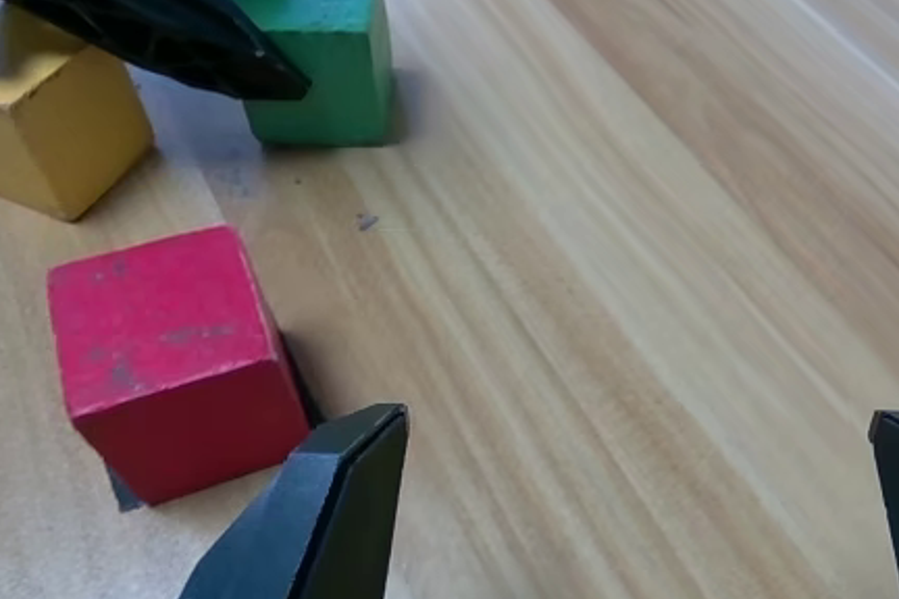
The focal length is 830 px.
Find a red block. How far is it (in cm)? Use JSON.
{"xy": [169, 358], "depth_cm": 16.0}
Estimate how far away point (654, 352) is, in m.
0.216
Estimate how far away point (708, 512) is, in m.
0.191
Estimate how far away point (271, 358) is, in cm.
16.2
